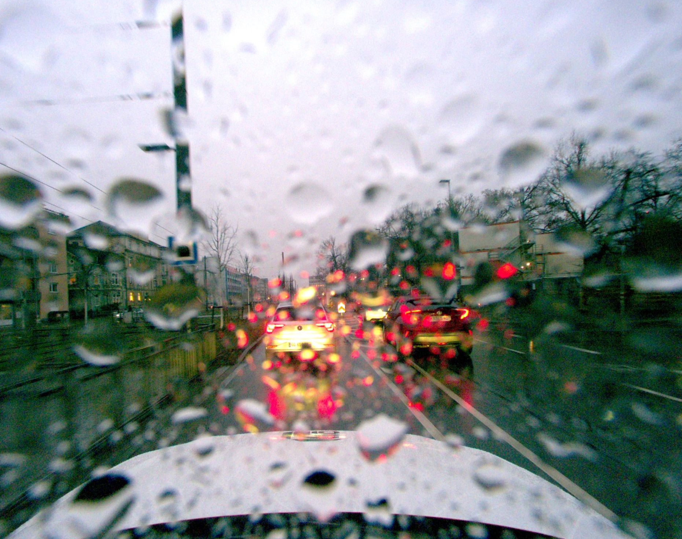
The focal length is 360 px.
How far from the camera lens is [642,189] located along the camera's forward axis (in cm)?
2113

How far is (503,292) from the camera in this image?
34.2 m

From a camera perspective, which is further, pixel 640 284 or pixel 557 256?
pixel 557 256

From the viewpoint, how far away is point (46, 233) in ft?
150

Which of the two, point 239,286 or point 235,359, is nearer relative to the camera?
point 239,286

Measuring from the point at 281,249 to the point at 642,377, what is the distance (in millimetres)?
6880

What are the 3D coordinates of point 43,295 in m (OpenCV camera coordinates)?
(-40.43, 3.35, 44.00)

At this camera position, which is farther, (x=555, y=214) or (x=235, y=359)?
(x=555, y=214)

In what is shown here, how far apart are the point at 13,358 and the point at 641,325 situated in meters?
29.4

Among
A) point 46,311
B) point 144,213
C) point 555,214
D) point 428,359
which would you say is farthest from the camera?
point 555,214

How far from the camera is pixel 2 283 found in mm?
39462

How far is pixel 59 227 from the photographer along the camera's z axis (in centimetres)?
4872

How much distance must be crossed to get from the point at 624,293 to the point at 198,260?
2411 centimetres

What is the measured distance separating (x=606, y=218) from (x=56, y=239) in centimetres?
6160

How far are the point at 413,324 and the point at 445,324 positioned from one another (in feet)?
2.30

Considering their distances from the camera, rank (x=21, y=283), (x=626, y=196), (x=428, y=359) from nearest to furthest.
1. (x=428, y=359)
2. (x=626, y=196)
3. (x=21, y=283)

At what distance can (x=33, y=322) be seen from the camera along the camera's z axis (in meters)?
35.8

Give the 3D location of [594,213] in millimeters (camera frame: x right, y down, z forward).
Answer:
(15195, -3276, 23738)

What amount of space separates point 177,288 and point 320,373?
36008 mm

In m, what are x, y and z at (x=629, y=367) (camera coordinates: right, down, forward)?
(5.53, 1.91, 7.41)

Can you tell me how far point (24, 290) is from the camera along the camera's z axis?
42.7 m

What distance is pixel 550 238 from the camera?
50.7 meters

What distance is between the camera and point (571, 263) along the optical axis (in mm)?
49656
